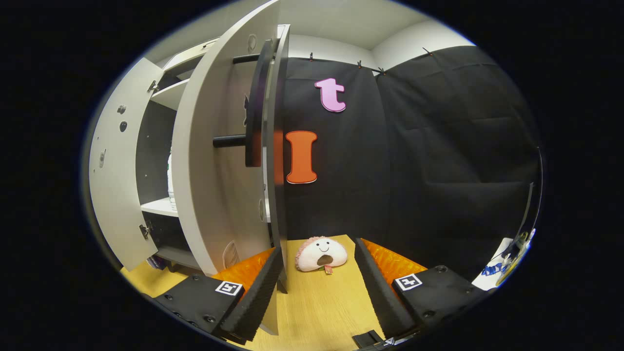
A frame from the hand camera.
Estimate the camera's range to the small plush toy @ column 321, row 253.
I'd estimate 497 millimetres.

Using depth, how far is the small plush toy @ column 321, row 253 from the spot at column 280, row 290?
Close to 215 millimetres.

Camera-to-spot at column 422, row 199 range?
Estimated at 697 millimetres.

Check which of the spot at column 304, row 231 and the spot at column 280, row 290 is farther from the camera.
It would be the spot at column 304, row 231.

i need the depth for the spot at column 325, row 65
Depth: 804 millimetres.

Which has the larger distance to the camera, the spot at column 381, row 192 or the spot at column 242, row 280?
the spot at column 381, row 192

